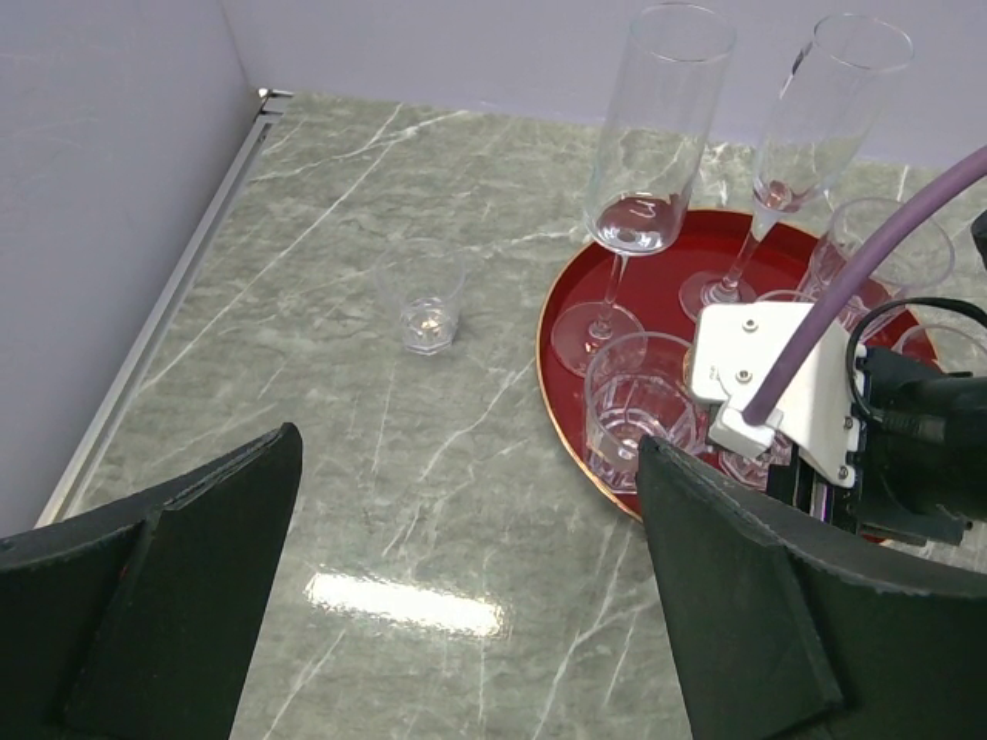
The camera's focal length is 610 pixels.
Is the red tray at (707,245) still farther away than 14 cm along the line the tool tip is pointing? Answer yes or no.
Yes
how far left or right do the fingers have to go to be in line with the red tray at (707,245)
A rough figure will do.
Right: 19 cm
